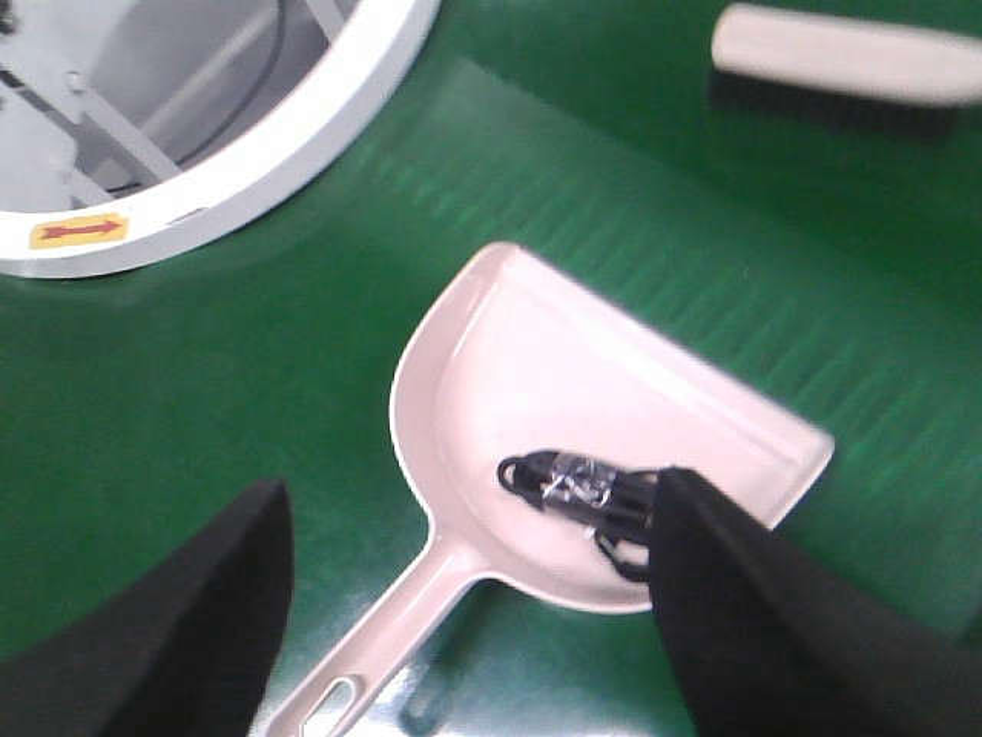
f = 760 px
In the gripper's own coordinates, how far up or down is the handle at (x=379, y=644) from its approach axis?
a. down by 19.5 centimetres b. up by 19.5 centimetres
a. down by 19.5 centimetres
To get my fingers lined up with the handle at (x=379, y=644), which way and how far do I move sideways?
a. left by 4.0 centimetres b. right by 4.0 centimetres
a. left by 4.0 centimetres
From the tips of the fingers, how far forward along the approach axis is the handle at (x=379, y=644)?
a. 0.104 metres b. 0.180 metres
b. 0.180 metres
